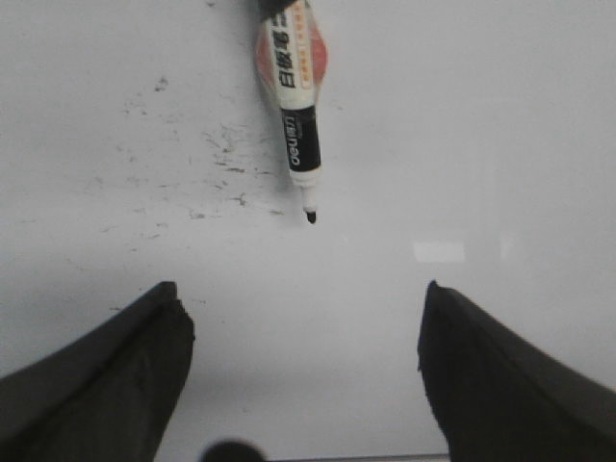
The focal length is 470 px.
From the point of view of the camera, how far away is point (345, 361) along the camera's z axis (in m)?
0.30

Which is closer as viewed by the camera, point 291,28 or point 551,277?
point 291,28

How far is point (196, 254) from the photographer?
25.6 centimetres

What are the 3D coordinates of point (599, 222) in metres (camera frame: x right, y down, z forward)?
(0.157, 0.007, 0.257)

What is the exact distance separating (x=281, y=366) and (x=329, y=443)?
0.09 m

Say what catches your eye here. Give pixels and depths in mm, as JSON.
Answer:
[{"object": "black-and-white marker", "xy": [294, 106], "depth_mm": 188}, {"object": "whiteboard", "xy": [462, 143], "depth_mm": 229}]

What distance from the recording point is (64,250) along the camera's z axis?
0.25 metres

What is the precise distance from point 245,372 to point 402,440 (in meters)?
0.14

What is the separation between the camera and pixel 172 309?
0.10 m

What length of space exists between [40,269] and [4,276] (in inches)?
0.83

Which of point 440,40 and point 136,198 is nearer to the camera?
point 440,40

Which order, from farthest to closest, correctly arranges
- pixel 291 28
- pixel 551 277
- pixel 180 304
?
pixel 551 277 → pixel 291 28 → pixel 180 304

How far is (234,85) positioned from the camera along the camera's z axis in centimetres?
21.0

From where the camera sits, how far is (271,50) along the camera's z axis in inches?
7.10

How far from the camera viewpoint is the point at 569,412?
6.6 centimetres

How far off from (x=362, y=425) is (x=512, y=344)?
0.941ft

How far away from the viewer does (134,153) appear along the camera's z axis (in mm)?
224

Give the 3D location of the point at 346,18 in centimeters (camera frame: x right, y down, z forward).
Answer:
(1.6, -7.9, 19.7)
